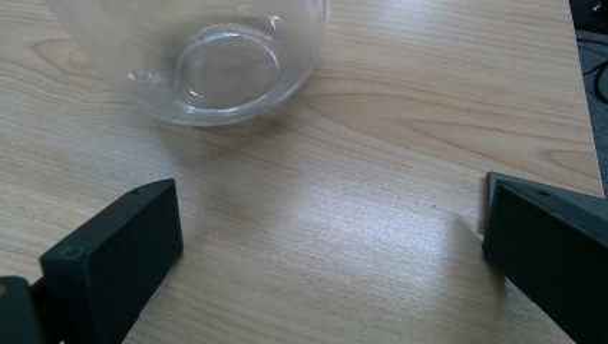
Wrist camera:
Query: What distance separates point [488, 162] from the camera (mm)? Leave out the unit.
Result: 111
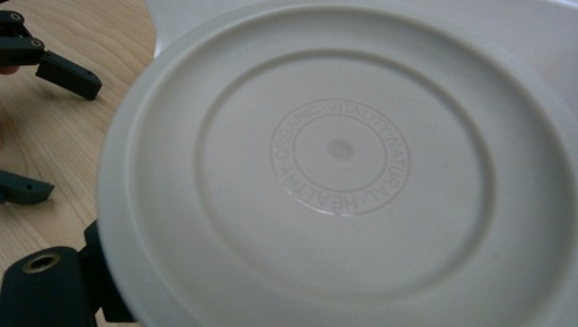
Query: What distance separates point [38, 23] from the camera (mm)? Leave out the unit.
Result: 318
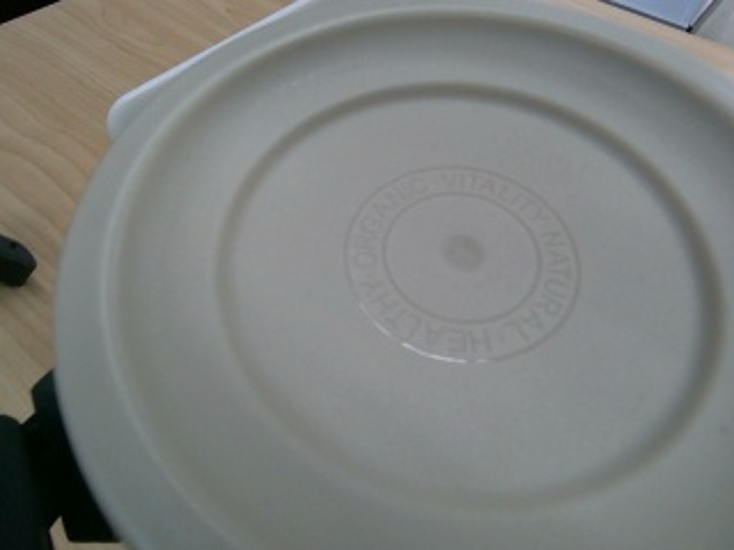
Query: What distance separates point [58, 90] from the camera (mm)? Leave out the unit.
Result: 320
